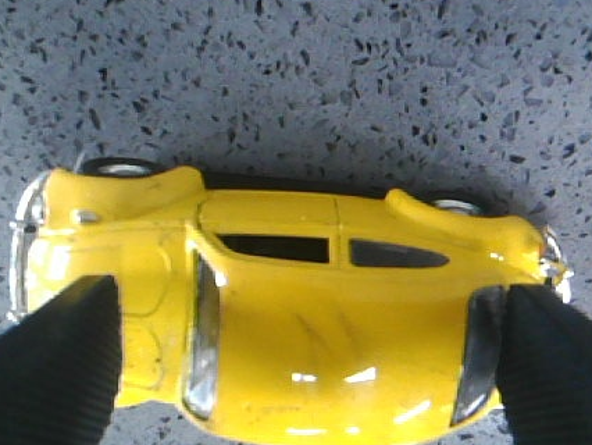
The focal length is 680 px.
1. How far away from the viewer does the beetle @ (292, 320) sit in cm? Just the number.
11.9
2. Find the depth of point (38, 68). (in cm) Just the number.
14.5
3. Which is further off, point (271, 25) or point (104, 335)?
point (271, 25)
